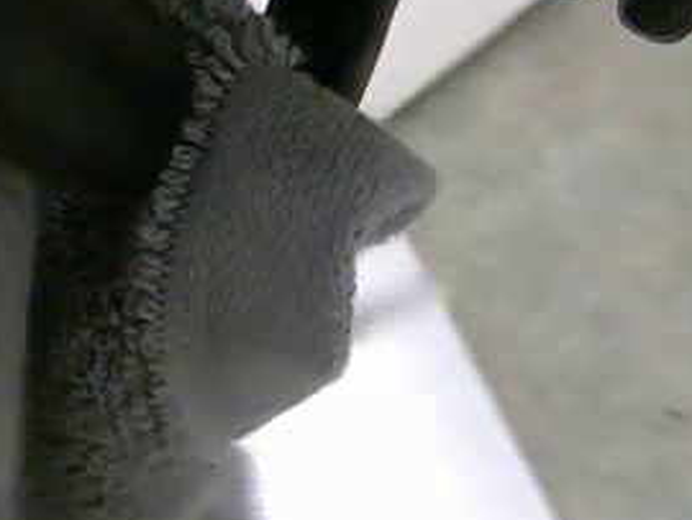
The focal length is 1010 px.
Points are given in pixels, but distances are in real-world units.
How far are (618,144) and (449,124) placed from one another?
152 mm

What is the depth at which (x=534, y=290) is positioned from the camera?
0.748 meters

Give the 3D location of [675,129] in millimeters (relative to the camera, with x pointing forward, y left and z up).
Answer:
(739, -233, 93)

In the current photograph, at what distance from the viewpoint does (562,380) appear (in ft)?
2.317

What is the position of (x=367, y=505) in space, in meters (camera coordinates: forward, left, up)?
(0.447, -0.009, -0.108)

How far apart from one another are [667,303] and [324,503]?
36.1cm

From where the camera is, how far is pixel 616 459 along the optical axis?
664mm

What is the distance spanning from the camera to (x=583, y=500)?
664mm

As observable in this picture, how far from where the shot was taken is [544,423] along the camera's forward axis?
70.0cm

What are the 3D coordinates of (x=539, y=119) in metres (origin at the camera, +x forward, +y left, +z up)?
(0.809, -0.151, 0.111)

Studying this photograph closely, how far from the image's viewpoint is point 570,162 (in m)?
0.777

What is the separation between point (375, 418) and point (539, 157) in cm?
34.4

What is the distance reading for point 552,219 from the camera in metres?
0.765

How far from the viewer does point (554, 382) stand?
709mm

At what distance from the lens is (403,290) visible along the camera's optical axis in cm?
71.9
